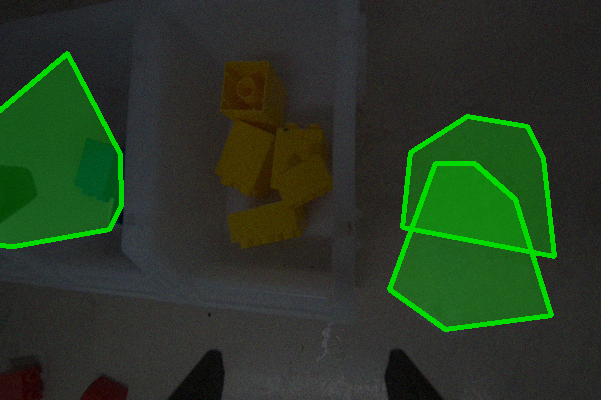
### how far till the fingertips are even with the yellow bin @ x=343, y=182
6.1 cm

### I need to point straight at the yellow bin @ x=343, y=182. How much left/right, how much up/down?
right: 2.0 cm, up: 4.0 cm

